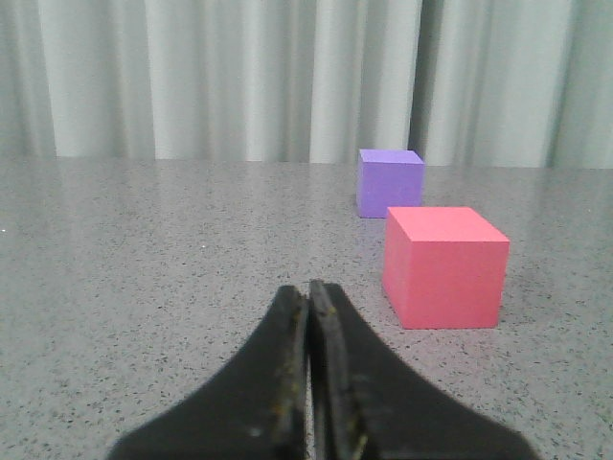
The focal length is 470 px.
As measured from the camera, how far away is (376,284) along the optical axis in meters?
0.35

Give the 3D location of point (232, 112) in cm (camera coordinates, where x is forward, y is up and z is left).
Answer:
(70.8, 14.5, 11.3)

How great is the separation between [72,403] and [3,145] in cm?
61.6

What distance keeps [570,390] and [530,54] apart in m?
0.56

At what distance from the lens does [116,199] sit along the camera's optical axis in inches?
20.51

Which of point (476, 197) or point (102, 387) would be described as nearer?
point (102, 387)

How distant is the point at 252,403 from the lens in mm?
64

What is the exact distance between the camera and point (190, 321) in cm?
29.8

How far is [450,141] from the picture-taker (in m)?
0.71

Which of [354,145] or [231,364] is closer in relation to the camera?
[231,364]

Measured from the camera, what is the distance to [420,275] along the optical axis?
28.4 cm

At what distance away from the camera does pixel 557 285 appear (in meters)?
0.36

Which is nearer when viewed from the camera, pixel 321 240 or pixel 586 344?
pixel 586 344

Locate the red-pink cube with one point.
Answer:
[444, 268]

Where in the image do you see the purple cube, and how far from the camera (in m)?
[390, 183], 0.471 m

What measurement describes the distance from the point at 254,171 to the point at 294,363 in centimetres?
58.4

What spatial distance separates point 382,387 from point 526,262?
0.37 metres

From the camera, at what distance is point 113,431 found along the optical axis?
0.21 metres

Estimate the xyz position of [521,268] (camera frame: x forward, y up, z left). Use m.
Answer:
(0.383, -0.049, -0.173)
